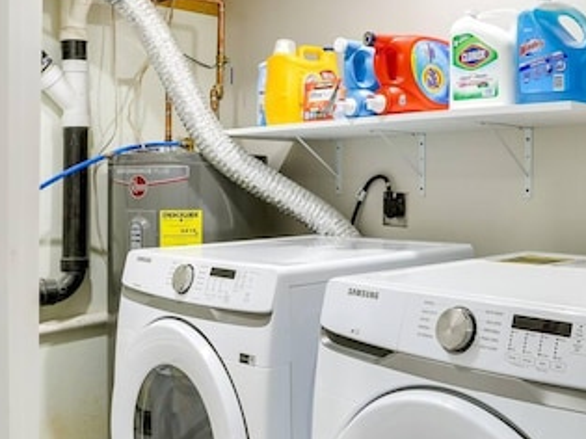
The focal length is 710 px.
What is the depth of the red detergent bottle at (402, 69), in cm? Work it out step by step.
Edges: (365, 43), (449, 43)
Real span ~ 25.1 cm
Apparent span = 449 - 365 = 84 px
Depth = focal length * real span / apparent span = 710 * 25.1 / 84 = 212.2 cm
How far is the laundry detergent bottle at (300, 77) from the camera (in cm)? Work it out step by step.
Edges: (291, 40), (291, 124)
Real span ~ 29.4 cm
Apparent span = 124 - 40 = 84 px
Depth = focal length * real span / apparent span = 710 * 29.4 / 84 = 248.5 cm
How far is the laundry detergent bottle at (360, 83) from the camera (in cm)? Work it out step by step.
Edges: (358, 41), (358, 118)
Real span ~ 24.0 cm
Apparent span = 118 - 41 = 77 px
Depth = focal length * real span / apparent span = 710 * 24.0 / 77 = 221.3 cm
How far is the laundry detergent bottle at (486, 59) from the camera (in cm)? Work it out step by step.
Edges: (483, 11), (483, 107)
Real span ~ 25.1 cm
Apparent span = 107 - 11 = 96 px
Depth = focal length * real span / apparent span = 710 * 25.1 / 96 = 185.6 cm
